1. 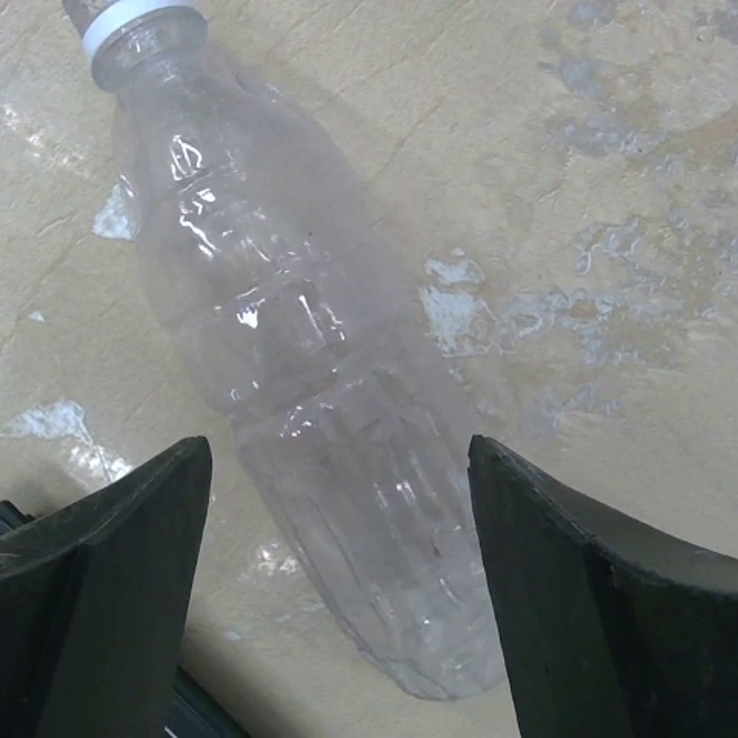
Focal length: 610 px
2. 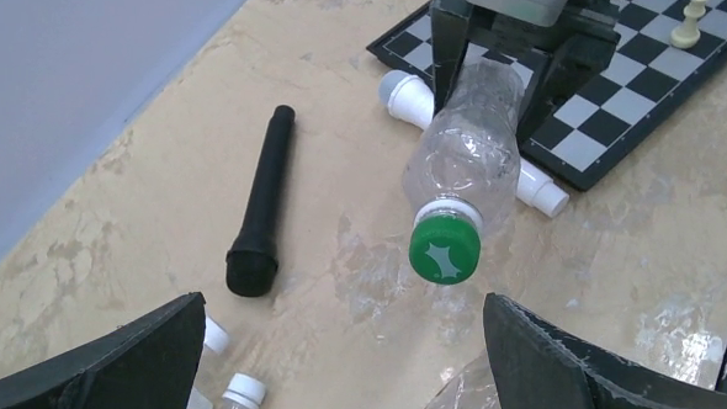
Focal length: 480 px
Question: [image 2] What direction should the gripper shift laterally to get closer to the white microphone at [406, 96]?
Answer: right

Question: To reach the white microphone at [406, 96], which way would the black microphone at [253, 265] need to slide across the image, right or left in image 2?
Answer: right

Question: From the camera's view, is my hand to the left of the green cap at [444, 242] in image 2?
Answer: Yes

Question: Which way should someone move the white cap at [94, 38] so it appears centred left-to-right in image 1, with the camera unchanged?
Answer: right

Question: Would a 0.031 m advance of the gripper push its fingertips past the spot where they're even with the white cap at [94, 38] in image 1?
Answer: No

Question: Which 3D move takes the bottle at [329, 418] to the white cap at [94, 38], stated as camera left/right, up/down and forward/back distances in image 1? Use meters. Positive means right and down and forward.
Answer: [-0.055, -0.093, -0.040]

